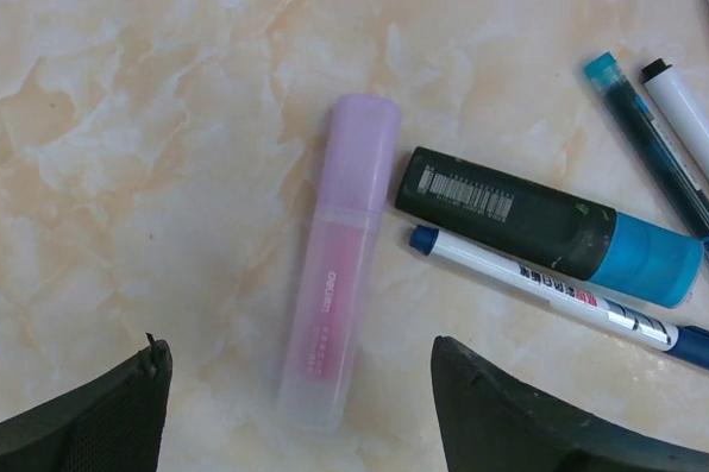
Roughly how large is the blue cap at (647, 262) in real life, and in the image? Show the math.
True size ≈ 3.1 cm
Edge pixels: (608, 248), (694, 279)
Size in pixels = √((694 − 608)² + (279 − 248)²) = 91 px
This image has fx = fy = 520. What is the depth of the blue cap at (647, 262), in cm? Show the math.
Distance = focal length × true size / size in pixels = 520 × 3.1 / 91 = 17.7 cm
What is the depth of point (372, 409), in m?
0.192
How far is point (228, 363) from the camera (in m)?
0.193
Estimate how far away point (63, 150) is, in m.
0.195
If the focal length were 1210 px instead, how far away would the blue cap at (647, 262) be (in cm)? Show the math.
Distance = focal length × true size / size in pixels = 1210 × 3.1 / 91 = 41.2 cm
